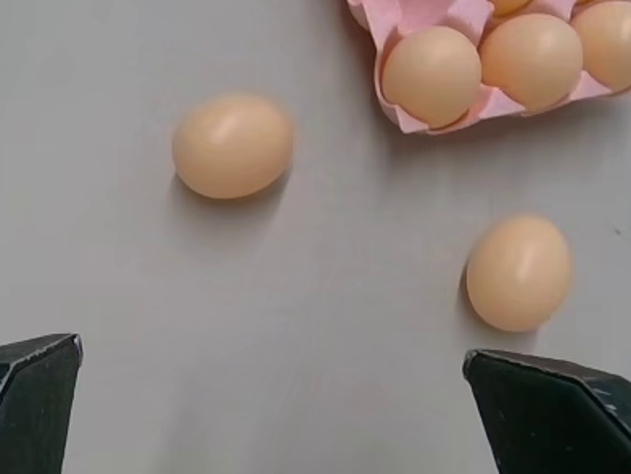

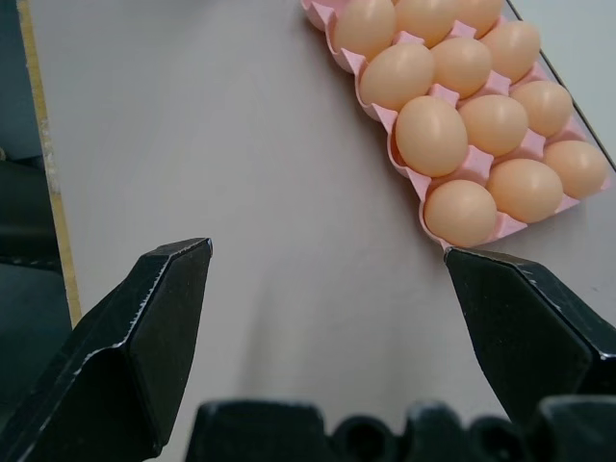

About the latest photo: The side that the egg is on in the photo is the right.
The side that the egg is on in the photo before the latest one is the right.
